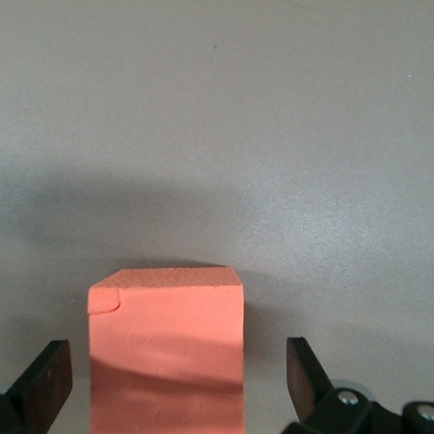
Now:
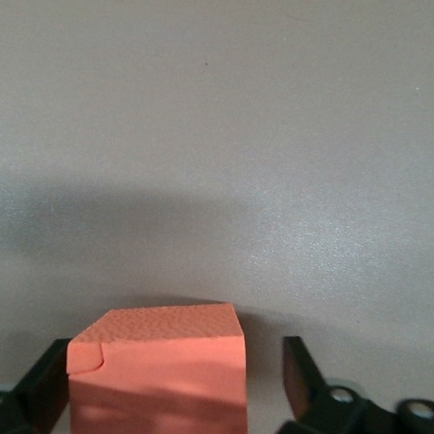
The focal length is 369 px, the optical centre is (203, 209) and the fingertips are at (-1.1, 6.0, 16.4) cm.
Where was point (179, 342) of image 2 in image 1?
[186, 289]
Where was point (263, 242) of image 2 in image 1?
[262, 213]
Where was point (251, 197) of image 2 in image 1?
[252, 171]
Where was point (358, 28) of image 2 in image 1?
[358, 17]
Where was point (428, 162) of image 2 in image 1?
[416, 145]
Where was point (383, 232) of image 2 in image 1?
[372, 207]
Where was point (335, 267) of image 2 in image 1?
[327, 237]
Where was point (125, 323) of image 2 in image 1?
[137, 277]
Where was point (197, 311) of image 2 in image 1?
[200, 271]
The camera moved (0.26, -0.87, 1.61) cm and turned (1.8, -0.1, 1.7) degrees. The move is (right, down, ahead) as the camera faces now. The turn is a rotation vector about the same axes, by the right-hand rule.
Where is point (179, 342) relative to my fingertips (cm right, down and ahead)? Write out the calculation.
Same point in image 1: (186, 289)
Lens distortion: small
With the camera's turn undone = (186, 289) rotated by (-1.8, 0.1, -1.7) degrees = (189, 302)
Parallax in y = 302 - 342 = -40 px
Pixels from centre = 302 - 209 = 93 px
Depth = (focal length * move down - pixels from centre * move ahead) / parallax = (369 * (-0.87) - 93 * 1.61) / (-40) = (-321.03 - 149.73) / (-40) = -470.76 / (-40) = 11.8 cm
Right of the camera = (x - centre x) * depth / focal length = (179 - 203) * 11.8 / 369 = -0.8 cm
Down from the camera = (y - centre y) * depth / focal length = (342 - 209) * 11.8 / 369 = 4.3 cm
From the fingertips = (right, down, depth) - fingertips = (-0.8, 4.3, 11.8) - (-1.1, 6.0, 16.4) = (0.3, -1.7, -4.6) cm
Between the fingers? no
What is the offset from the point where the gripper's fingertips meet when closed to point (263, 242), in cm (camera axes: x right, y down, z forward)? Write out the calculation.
Same point in image 1: (262, 213)
Lens distortion: small
With the camera's turn undone = (262, 213) rotated by (-1.8, 0.1, -1.7) degrees = (263, 223)
Parallax in y = 223 - 242 = -19 px
Pixels from centre = 223 - 209 = 14 px
Depth = (focal length * move down - pixels from centre * move ahead) / parallax = (369 * (-0.87) - 14 * 1.61) / (-19) = (-321.03 - 22.54) / (-19) = -343.57 / (-19) = 18.1 cm
Right of the camera = (x - centre x) * depth / focal length = (263 - 203) * 18.1 / 369 = 2.9 cm
Down from the camera = (y - centre y) * depth / focal length = (242 - 209) * 18.1 / 369 = 1.6 cm
From the fingertips = (right, down, depth) - fingertips = (2.9, 1.6, 18.1) - (-1.1, 6.0, 16.4) = (4.0, -4.4, 1.7) cm
Between the fingers? no
